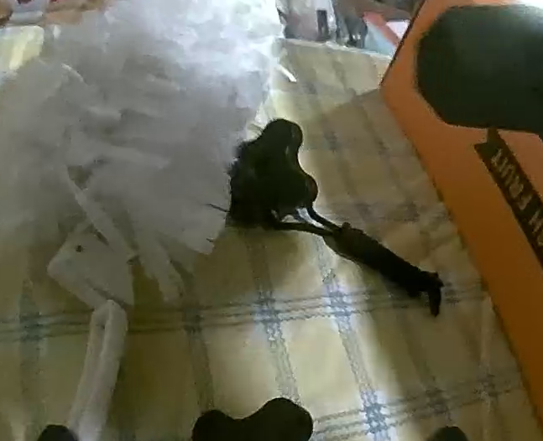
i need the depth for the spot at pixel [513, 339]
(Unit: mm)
209

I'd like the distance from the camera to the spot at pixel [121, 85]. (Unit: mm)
161

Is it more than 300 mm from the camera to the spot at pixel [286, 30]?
Yes

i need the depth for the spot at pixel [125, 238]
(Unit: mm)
144

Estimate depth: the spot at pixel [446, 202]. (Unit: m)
0.258

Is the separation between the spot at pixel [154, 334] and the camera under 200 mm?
Yes

